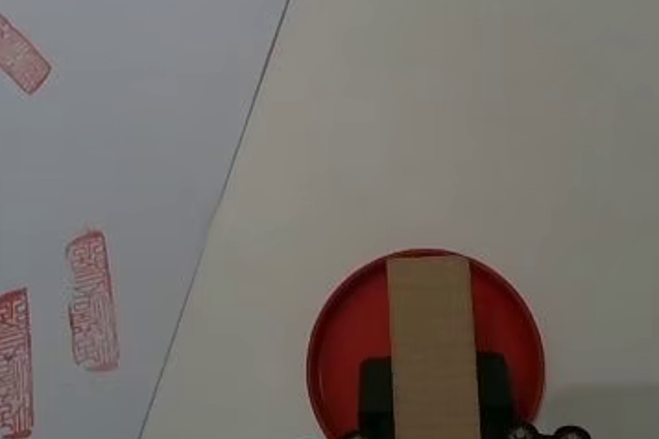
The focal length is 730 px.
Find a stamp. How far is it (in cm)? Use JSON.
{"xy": [432, 366], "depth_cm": 15.7}
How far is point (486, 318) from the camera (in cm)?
20.7
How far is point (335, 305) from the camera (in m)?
0.21
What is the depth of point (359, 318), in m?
0.20
